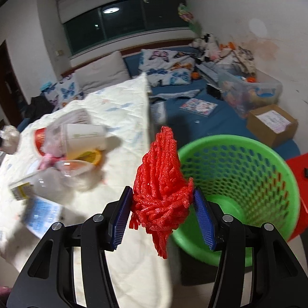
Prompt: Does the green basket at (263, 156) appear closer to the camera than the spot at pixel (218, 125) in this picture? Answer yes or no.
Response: Yes

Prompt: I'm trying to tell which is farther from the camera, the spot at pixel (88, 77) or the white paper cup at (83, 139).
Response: spot at pixel (88, 77)

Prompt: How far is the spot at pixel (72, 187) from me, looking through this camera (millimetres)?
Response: 229

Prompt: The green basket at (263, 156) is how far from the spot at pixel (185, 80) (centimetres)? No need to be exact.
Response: 122

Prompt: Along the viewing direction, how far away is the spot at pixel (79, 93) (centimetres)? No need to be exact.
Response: 148

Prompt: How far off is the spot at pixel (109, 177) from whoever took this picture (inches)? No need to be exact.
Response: 10

